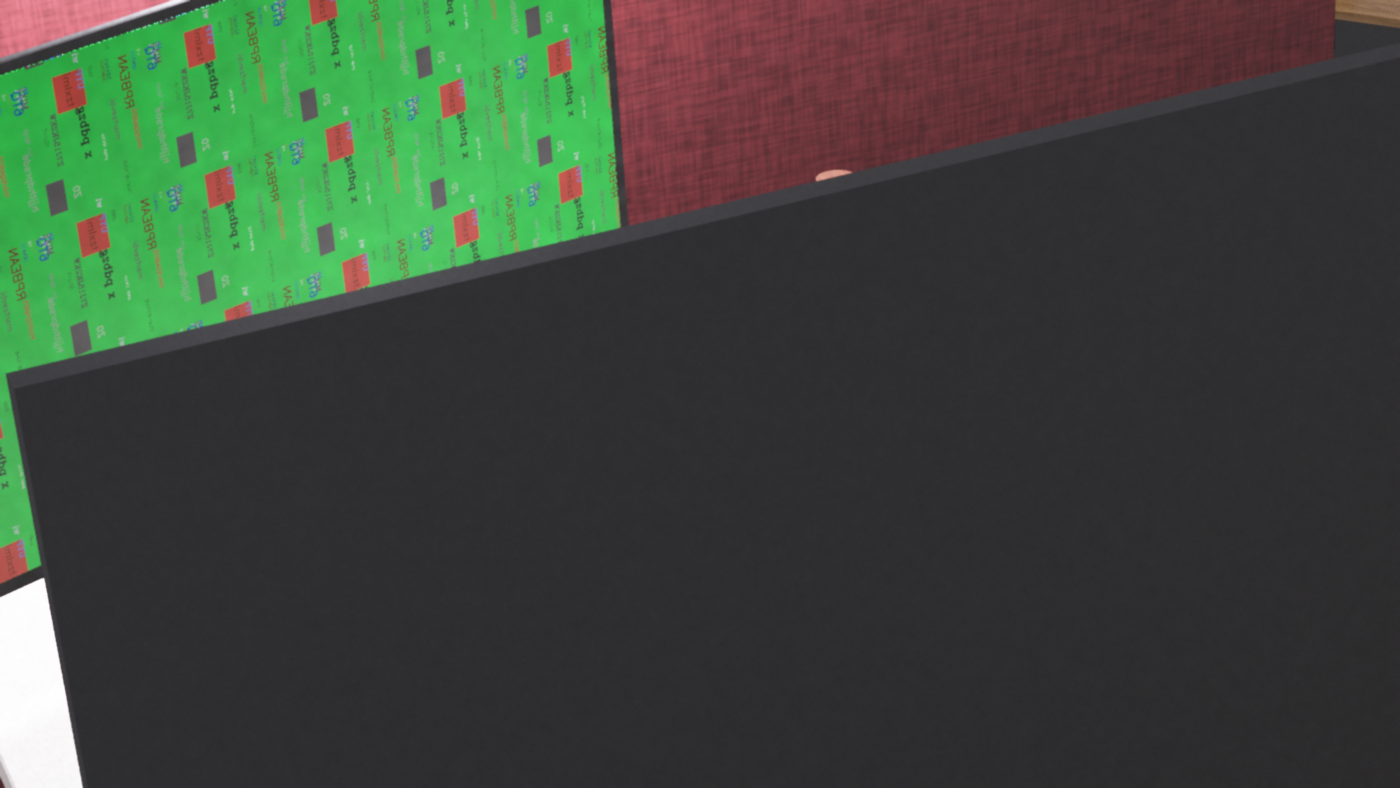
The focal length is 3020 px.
Could you work out the distance between point (216, 50) and point (619, 124) (m)?
=> 0.41 meters.
Distance of point (216, 50) from the lens (m)?
=> 2.13 meters.
I'd like to know the distance between point (137, 9) and point (4, 590). In m, please.
=> 0.64 meters.
How far back from point (111, 383) is point (137, 9) along the optical axis (m)?
=> 1.02 meters.
